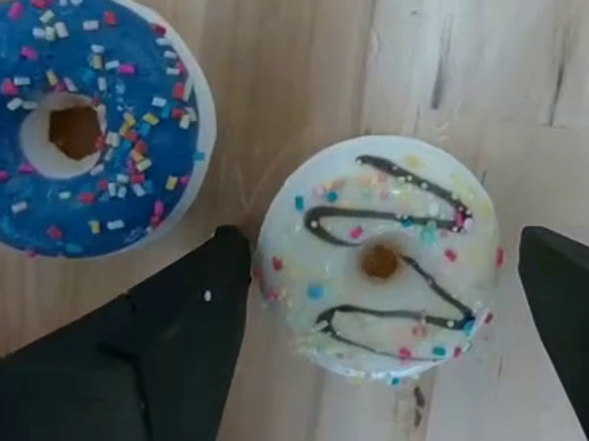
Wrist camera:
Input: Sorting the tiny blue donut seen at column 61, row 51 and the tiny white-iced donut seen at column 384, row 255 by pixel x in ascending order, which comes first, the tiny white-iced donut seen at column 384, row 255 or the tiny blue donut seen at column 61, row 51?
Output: the tiny blue donut
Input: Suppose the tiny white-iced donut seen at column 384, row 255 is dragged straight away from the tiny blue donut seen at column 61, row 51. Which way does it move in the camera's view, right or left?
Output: right
